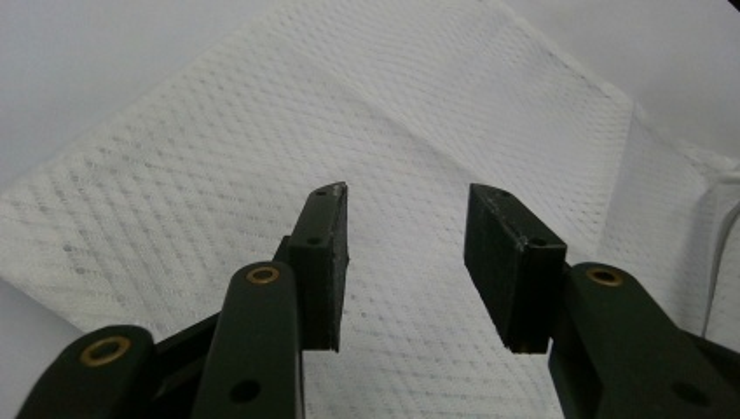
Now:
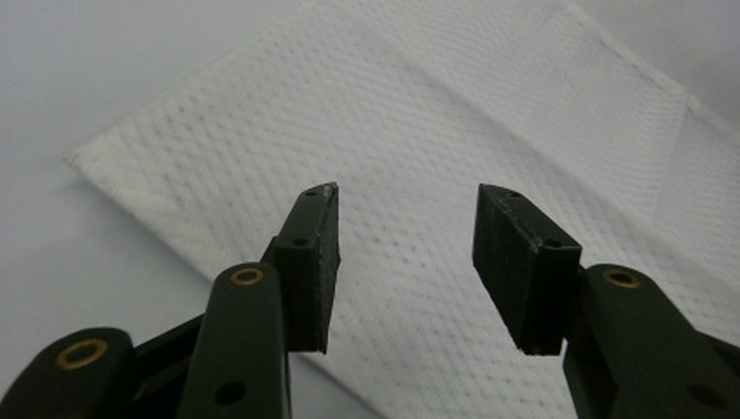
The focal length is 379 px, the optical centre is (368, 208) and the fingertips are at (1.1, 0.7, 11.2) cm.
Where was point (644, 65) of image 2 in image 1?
[591, 75]
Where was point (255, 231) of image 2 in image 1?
[176, 294]
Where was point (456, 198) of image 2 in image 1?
[418, 216]
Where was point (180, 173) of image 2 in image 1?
[85, 239]
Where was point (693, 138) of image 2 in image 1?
[640, 147]
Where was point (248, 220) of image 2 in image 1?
[167, 284]
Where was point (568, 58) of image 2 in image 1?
[516, 73]
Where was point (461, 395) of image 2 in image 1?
out of view
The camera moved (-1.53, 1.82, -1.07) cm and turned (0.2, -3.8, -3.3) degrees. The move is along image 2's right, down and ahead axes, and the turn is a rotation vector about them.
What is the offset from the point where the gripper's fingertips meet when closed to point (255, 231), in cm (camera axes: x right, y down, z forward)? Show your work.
In image 1: (176, 294)
Lens distortion: small
Without the rotation = (176, 294) rotated by (-0.2, 3.8, 3.3) degrees = (202, 283)
Parallax in x = 202 - 255 = -53 px
Pixels from centre = 202 - 368 = -166 px
Depth = (focal length * move right - pixels from centre * move ahead) / parallax = (379 * (-1.53) - (-166) * (-1.07)) / (-53) = (-579.87 - 177.62) / (-53) = -757.49 / (-53) = 14.3 cm
Right of the camera = (x - centre x) * depth / focal length = (255 - 368) * 14.3 / 379 = -4.3 cm
Down from the camera = (y - centre y) * depth / focal length = (231 - 208) * 14.3 / 379 = 0.9 cm
Offset = (right, down, depth) - fingertips = (-4.3, 0.9, 14.3) - (1.1, 0.7, 11.2) = (-5.4, 0.2, 3.1) cm
Between the fingers? no
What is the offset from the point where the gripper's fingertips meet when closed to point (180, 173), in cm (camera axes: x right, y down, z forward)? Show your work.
In image 1: (85, 239)
Lens distortion: small
Without the rotation = (85, 239) rotated by (-0.2, 3.8, 3.3) degrees = (121, 224)
Parallax in x = 121 - 180 = -59 px
Pixels from centre = 121 - 368 = -247 px
Depth = (focal length * move right - pixels from centre * move ahead) / parallax = (379 * (-1.53) - (-247) * (-1.07)) / (-59) = (-579.87 - 264.29) / (-59) = -844.16 / (-59) = 14.3 cm
Right of the camera = (x - centre x) * depth / focal length = (180 - 368) * 14.3 / 379 = -7.1 cm
Down from the camera = (y - centre y) * depth / focal length = (173 - 208) * 14.3 / 379 = -1.3 cm
Offset = (right, down, depth) - fingertips = (-7.1, -1.3, 14.3) - (1.1, 0.7, 11.2) = (-8.2, -2.0, 3.1) cm
Between the fingers? no
